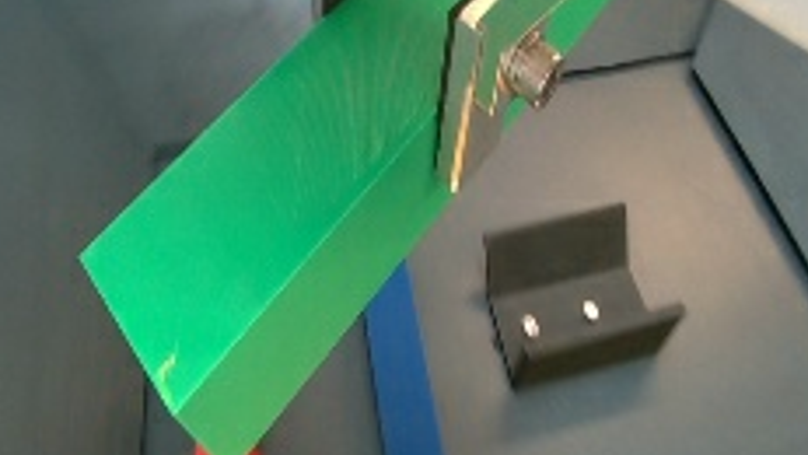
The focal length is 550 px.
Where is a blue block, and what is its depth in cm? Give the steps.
Pixel: (404, 400)
Edges: (376, 386), (428, 377)
Size in pixels = √((428 − 376)² + (386 − 377)²) = 53 px
Physical size ≈ 3.6 cm
Distance = focal length × physical size / size in pixels = 550 × 3.6 / 53 = 37.4 cm
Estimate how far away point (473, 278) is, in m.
0.456
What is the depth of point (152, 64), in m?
0.510
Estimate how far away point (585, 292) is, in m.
0.441
